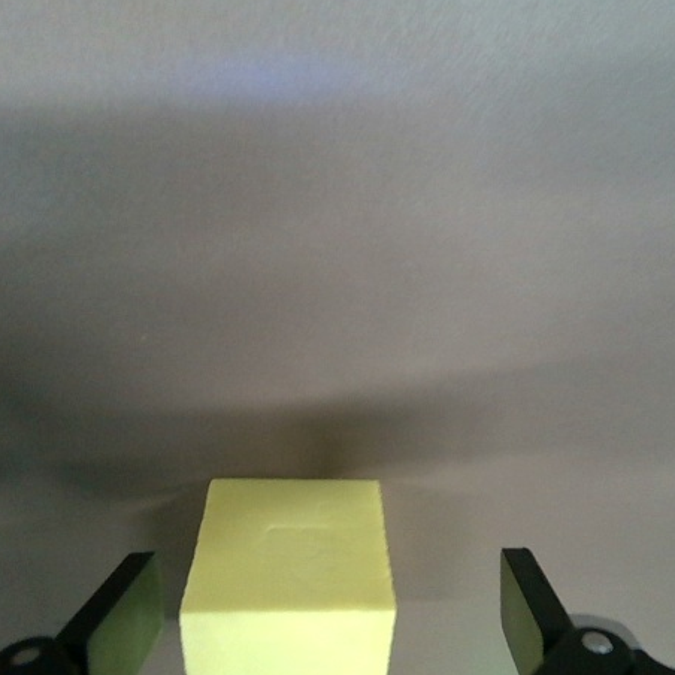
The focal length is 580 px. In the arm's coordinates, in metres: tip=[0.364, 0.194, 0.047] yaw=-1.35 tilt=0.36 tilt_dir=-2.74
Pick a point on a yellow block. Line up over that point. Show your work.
Yellow block: pixel (288, 592)
Where the gripper would land: (330, 443)
Error right in the image ~ -0.014 m
Error up in the image ~ -0.015 m
Image right, in the arm's axes = (cos(yaw), sin(yaw)) = (cos(-1.35), sin(-1.35)) = (0.219, -0.976)
Image up, in the arm's axes = (-sin(yaw), cos(yaw)) = (0.976, 0.219)
Move = error right * image right + error up * image up = -0.014 * (0.219, -0.976) + (-0.015) * (0.976, 0.219) = (-0.018, 0.010) m
Target = tip + move = (0.364, 0.194) + (-0.018, 0.010) = (0.346, 0.204) m
Length of the move = sqrt((-0.018)**2 + 0.010**2) = 0.021 m
Lined up to begin with (within 0.02 m)? 0.021 >= 0.02, so no
